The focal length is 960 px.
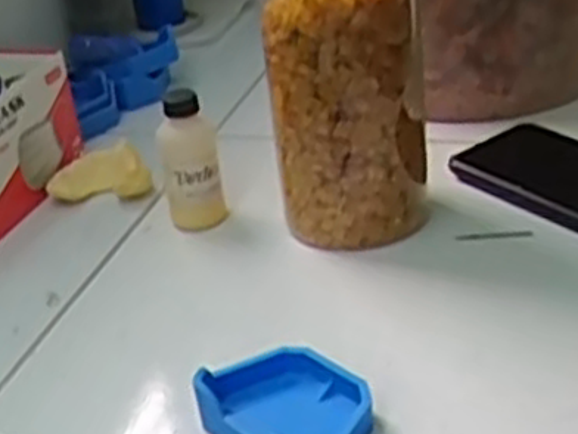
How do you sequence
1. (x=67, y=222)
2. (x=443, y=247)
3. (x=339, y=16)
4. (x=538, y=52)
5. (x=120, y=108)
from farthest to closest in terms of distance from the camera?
(x=120, y=108)
(x=538, y=52)
(x=67, y=222)
(x=443, y=247)
(x=339, y=16)

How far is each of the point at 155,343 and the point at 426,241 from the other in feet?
0.558

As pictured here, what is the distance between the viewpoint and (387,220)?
56.1cm

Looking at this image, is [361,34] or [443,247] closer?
[361,34]

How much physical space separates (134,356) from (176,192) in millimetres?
129

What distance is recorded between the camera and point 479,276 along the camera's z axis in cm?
53.5

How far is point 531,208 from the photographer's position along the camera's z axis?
57.9 centimetres

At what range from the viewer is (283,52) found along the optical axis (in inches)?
20.41

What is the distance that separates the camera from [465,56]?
0.697m

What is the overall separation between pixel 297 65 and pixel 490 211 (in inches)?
6.29

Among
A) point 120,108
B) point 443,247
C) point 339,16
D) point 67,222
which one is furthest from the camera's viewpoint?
point 120,108

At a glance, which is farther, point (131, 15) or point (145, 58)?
point (131, 15)

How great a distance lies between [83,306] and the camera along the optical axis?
531 mm

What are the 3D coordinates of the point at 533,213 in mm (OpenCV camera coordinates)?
(144, -2, 575)

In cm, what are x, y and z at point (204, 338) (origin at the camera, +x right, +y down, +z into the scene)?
(-4.5, 6.5, 51.3)

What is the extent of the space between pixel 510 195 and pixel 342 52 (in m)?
0.154

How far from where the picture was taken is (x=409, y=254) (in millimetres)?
558

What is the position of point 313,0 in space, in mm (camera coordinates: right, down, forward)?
(12, -111, 498)

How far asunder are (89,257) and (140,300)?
0.084 m

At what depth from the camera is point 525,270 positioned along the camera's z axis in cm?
53.7

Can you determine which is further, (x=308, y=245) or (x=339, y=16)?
(x=308, y=245)

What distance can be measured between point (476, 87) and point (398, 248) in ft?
0.620

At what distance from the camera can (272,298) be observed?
1.748ft
